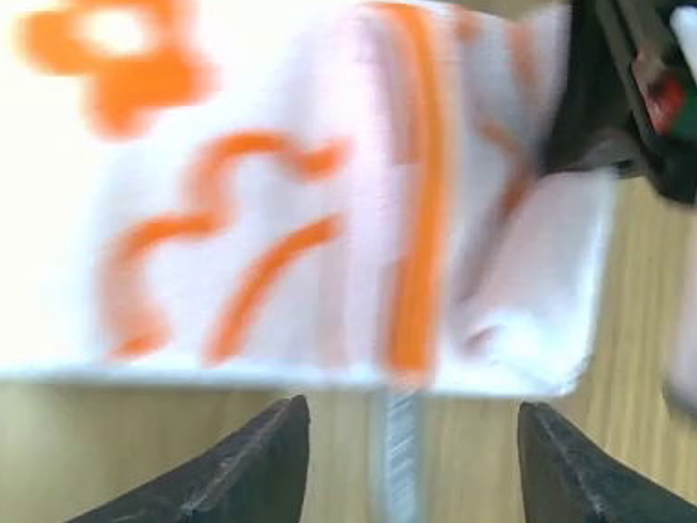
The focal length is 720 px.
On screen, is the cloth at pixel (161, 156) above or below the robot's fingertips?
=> above
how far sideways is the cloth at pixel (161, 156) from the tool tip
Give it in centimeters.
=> left by 7.4
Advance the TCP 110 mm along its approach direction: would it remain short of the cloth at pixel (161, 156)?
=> no
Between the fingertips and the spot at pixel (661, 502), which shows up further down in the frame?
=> the spot at pixel (661, 502)
